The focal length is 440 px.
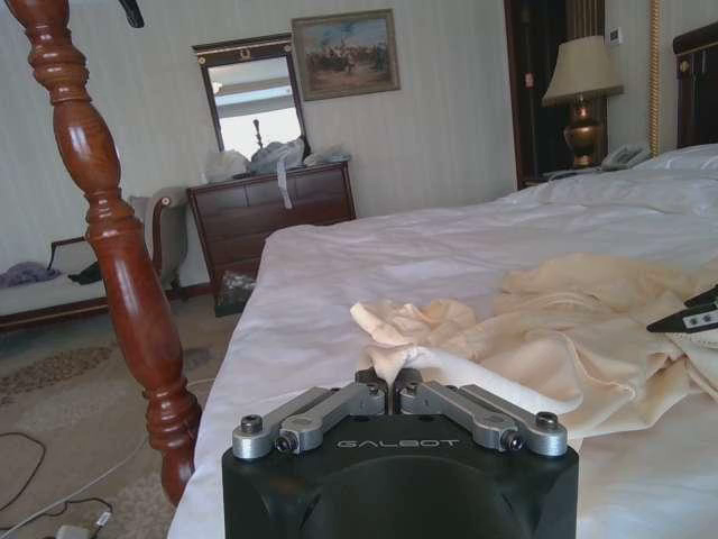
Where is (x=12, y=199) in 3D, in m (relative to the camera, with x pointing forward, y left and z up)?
(3.392, 2.701, 0.592)

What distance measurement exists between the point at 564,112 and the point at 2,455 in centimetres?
417.6

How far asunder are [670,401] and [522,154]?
3.844m

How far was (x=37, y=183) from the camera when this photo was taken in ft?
11.147

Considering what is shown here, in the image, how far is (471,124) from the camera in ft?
12.627

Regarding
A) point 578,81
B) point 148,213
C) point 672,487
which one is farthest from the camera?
point 148,213

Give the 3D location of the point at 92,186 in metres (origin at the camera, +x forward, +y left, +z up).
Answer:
(0.694, 0.426, 0.141)

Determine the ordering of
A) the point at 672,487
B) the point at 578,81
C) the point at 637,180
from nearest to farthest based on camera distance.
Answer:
1. the point at 672,487
2. the point at 637,180
3. the point at 578,81

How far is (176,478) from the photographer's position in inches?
31.33

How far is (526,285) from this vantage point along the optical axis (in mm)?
701

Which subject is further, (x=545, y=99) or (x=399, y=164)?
(x=399, y=164)

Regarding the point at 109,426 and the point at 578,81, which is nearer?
the point at 109,426

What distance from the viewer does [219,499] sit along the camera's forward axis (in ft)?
1.157

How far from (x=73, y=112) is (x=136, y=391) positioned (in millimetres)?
1727

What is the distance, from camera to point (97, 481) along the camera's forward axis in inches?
57.15

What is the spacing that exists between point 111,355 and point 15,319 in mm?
867

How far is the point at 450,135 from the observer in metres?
3.841

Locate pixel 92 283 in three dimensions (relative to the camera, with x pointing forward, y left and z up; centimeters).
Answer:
(290.4, 178.0, -5.2)

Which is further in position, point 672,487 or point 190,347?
point 190,347

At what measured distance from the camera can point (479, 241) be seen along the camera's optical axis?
1089 millimetres

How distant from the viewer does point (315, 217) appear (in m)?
3.317

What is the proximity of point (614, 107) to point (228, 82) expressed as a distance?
2.721 m

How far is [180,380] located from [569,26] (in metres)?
3.277
